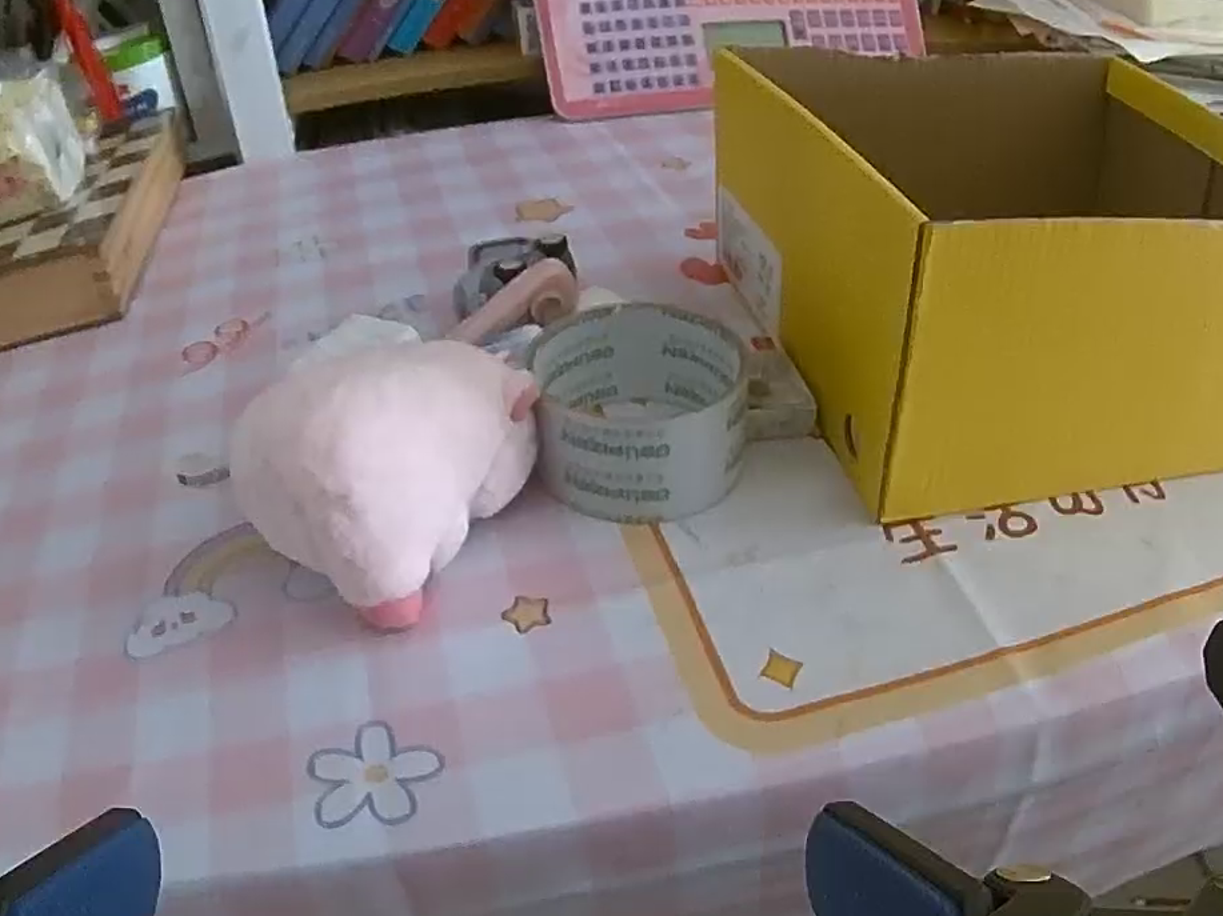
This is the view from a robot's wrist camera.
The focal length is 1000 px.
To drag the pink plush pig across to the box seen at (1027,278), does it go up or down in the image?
up

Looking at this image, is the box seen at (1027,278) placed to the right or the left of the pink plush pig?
right

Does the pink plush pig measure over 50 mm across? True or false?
true

